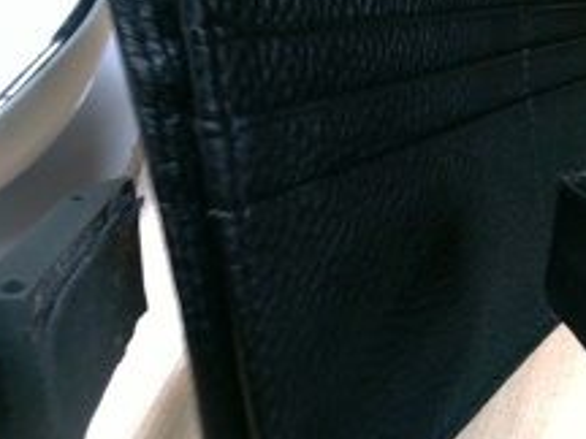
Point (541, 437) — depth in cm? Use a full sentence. Along the camera's viewing axis, point (541, 437) is 17.3 cm out.
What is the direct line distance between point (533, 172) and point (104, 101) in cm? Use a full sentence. From point (533, 172) to point (104, 101) it is 12.4 cm.
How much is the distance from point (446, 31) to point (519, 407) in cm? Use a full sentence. The segment joining point (446, 31) and point (519, 407) has a length of 12.1 cm.
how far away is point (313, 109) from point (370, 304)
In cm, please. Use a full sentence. Going straight from point (370, 304) to point (313, 109) covers 3.0 cm.
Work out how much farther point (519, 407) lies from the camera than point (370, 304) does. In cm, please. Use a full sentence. Relative to the camera, point (519, 407) is deeper than point (370, 304) by 8.8 cm.
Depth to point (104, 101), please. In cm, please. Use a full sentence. The range from the camera to point (104, 101) is 17.8 cm.
